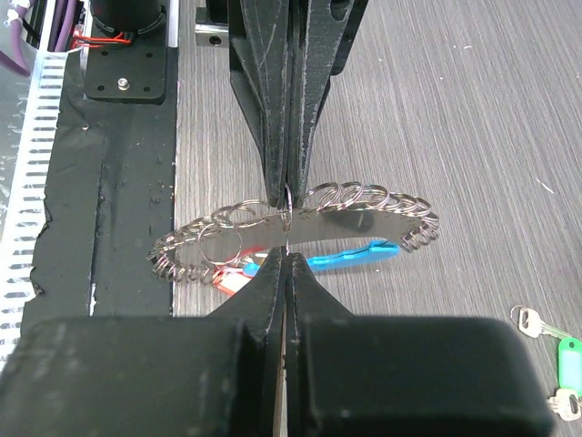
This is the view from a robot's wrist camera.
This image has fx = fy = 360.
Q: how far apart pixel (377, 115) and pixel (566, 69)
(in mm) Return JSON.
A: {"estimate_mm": 269}
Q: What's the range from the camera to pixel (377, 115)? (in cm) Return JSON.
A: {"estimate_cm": 36.8}
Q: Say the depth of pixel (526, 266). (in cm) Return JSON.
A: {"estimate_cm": 33.4}
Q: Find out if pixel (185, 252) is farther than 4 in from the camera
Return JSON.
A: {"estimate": true}
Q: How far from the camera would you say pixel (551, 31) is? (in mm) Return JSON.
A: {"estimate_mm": 454}
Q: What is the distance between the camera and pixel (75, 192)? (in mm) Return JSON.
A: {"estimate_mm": 292}
